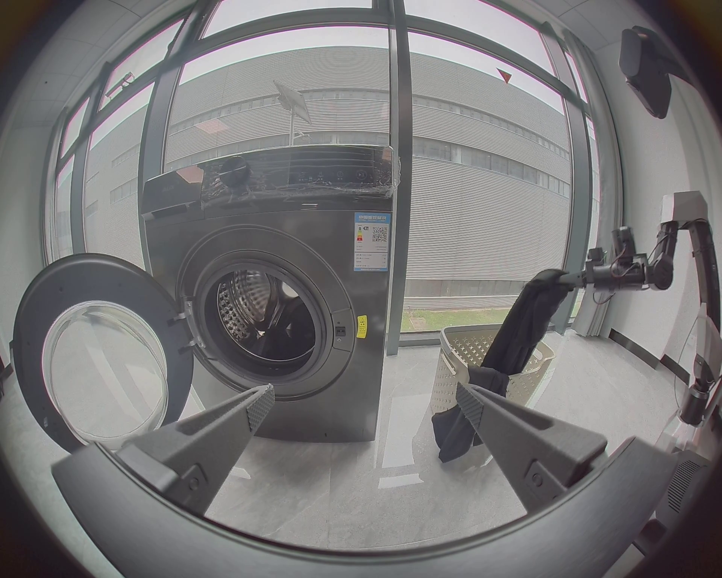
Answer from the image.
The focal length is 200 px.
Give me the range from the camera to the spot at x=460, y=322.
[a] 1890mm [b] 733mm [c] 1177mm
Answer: c
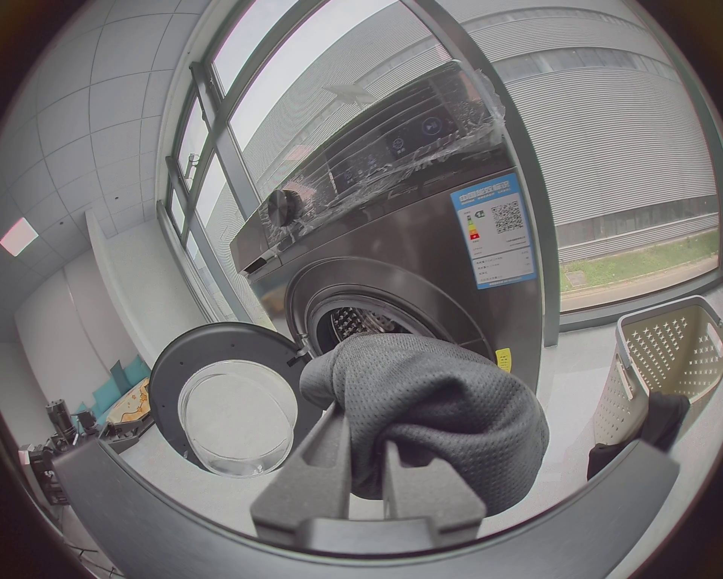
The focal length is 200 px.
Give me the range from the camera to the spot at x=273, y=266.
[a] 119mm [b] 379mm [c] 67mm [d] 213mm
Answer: b
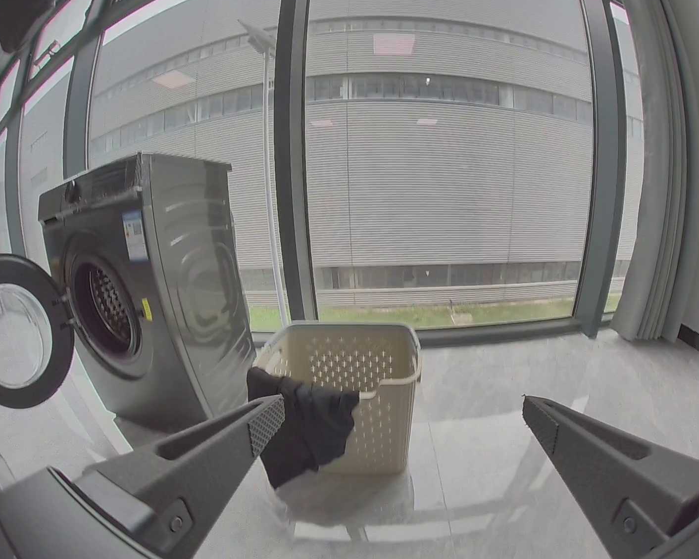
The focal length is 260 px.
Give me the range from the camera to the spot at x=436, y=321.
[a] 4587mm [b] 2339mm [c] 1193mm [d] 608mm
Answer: c
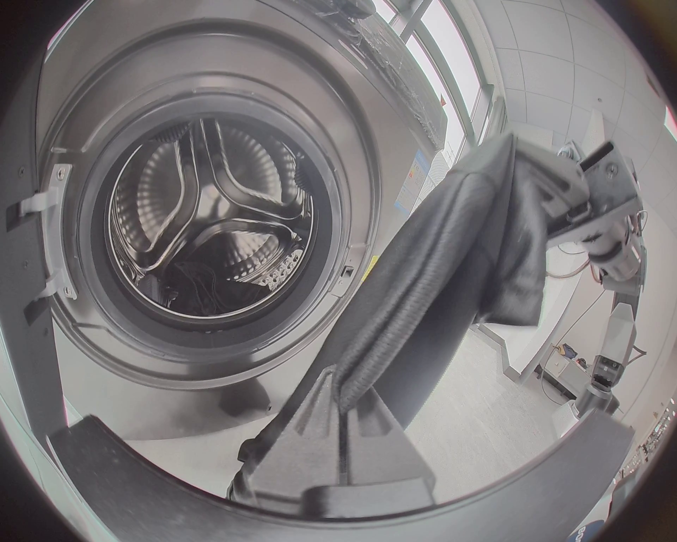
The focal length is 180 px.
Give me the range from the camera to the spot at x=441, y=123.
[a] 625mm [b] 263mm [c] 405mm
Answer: b
